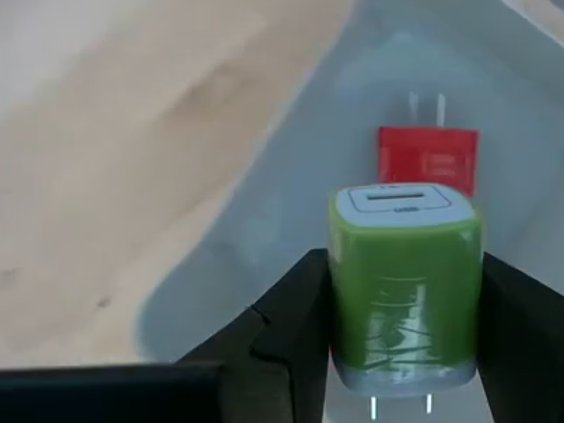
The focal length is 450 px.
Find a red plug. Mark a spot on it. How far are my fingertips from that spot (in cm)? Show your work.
Where the fingertips would meet: pixel (394, 264), depth ≈ 11.0 cm
Red plug: pixel (426, 154), depth ≈ 20.9 cm
Forward = object depth - fingertip depth = 20.9 - 11.0 = 9.9 cm
Right of the fingertips ≈ 2.4 cm
Down from the fingertips ≈ -3.3 cm
Distance = √(forward² + right² + down²) = √(9.9² + 2.4² + (-3.3)²) = 10.7 cm
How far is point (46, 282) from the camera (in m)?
0.243
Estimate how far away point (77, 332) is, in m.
0.247
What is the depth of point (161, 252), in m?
0.242
